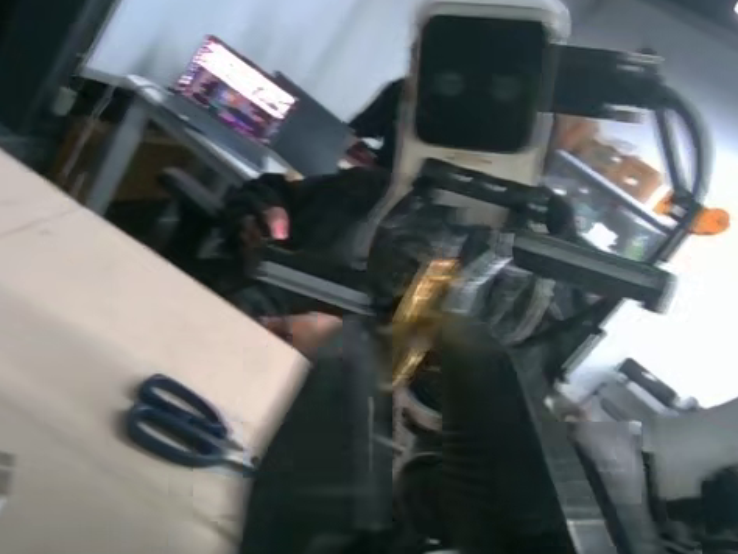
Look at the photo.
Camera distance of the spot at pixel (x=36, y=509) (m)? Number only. 0.305
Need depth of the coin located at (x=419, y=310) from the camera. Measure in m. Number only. 0.104
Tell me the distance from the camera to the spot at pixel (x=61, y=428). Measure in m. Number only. 0.365
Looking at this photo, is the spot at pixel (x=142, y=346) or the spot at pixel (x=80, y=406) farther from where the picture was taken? spot at pixel (x=142, y=346)
